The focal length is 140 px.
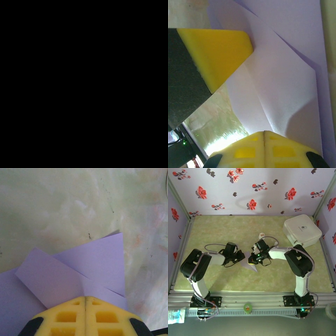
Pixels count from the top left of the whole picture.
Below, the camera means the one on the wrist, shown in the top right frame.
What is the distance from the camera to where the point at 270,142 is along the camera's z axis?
2.86 inches

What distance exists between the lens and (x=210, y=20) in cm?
12.3

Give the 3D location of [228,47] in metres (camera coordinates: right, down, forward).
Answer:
(-0.013, -0.021, 0.078)

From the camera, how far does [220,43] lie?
74 mm

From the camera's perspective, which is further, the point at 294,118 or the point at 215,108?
the point at 215,108

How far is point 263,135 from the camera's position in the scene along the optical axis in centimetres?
8.2

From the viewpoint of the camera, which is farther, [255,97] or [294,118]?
[255,97]

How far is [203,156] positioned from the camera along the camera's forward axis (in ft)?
1.110

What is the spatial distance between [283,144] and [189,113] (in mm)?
53

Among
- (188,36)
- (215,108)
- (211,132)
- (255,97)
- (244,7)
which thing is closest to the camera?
(188,36)

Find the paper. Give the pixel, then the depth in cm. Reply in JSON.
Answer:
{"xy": [288, 87], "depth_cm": 8.0}

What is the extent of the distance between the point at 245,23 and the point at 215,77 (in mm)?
44

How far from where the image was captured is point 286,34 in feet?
0.232

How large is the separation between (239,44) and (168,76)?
41 mm

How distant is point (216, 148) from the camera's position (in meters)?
0.234

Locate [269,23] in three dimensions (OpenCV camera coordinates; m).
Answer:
(0.010, -0.034, 0.077)

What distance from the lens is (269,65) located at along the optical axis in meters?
0.086
